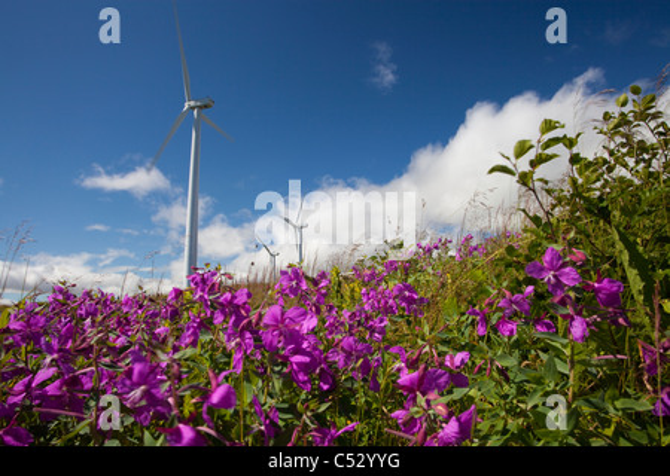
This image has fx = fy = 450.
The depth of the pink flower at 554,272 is 0.400 m.
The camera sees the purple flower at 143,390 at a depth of 0.312 m.
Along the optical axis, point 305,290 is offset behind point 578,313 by 0.182 m.
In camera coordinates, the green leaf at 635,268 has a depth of 0.511 m.
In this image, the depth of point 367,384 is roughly 0.476 m.
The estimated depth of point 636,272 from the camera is 0.506 m.
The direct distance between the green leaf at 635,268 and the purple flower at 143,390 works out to 0.516 m.
